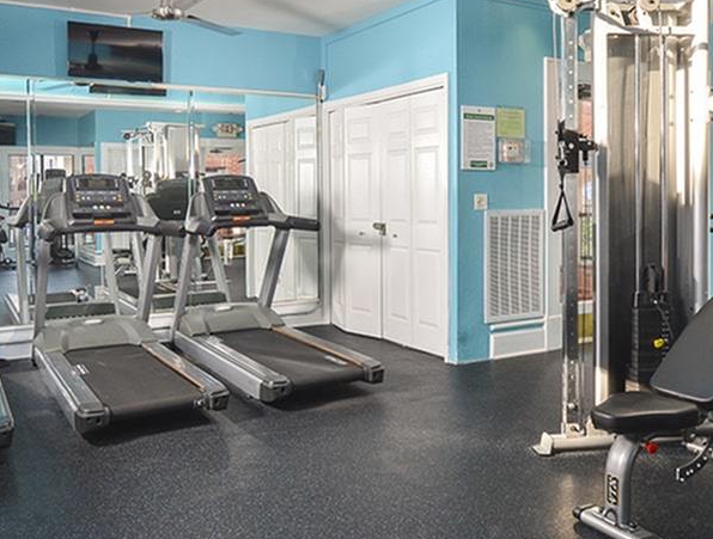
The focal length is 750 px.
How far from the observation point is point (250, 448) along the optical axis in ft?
13.0

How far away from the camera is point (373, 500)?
3.27m

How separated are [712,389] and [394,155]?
3.94 m

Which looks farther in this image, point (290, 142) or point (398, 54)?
point (290, 142)

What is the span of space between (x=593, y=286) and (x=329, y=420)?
5.63ft

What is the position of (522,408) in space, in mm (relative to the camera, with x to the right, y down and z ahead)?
(1013, 840, 4561)

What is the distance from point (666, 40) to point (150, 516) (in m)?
3.34

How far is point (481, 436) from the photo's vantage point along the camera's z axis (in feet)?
13.3

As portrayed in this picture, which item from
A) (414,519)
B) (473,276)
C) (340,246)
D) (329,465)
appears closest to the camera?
(414,519)

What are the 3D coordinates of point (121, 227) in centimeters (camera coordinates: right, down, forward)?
(-163, -30, 529)

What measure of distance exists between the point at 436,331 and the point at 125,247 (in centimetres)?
348

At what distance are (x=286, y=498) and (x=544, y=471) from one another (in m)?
1.21

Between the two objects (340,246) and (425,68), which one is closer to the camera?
(425,68)

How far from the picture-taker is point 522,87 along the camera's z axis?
5.86m

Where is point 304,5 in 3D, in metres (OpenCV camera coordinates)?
(-0.41, -2.14, 6.00)

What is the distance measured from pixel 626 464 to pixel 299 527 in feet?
4.21

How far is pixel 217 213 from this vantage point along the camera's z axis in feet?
18.8

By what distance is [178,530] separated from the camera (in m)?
3.03

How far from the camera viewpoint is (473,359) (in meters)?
5.78

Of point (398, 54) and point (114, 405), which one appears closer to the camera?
point (114, 405)

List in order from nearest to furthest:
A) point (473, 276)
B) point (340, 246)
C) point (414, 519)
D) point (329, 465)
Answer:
1. point (414, 519)
2. point (329, 465)
3. point (473, 276)
4. point (340, 246)

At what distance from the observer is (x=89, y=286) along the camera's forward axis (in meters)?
7.46

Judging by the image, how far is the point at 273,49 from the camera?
6.94m
